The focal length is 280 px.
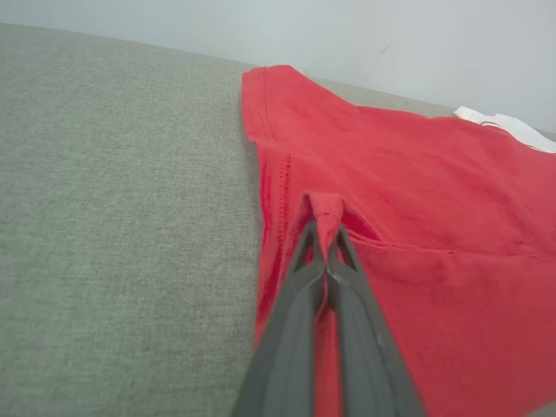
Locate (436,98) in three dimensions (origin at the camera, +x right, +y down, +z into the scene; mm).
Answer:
(309, -216, 518)

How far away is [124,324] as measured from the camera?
11.7 centimetres

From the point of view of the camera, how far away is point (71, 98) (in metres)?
0.203

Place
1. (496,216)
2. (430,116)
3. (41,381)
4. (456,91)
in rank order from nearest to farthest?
(41,381)
(496,216)
(430,116)
(456,91)

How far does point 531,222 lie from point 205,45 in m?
0.484

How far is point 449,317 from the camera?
0.140 metres

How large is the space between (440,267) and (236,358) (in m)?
0.124

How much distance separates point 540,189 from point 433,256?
0.198 metres

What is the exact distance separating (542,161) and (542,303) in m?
0.224

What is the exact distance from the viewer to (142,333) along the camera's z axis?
0.116 meters

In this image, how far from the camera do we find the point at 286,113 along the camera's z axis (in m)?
0.231

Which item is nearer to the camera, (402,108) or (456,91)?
(402,108)

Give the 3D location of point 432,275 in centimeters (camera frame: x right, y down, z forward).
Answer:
(9.0, 3.9, 15.2)

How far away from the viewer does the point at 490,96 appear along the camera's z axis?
513 mm

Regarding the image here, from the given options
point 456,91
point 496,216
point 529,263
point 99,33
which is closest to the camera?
point 529,263

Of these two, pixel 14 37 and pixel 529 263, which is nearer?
pixel 529 263

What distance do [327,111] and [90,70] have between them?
0.190 meters

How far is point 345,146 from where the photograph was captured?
8.88 inches

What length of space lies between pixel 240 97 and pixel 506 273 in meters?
0.239

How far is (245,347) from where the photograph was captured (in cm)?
11.7

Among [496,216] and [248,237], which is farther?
[496,216]

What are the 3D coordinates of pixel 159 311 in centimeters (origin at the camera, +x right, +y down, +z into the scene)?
(-4.9, 4.3, 12.2)

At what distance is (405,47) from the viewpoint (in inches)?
17.88
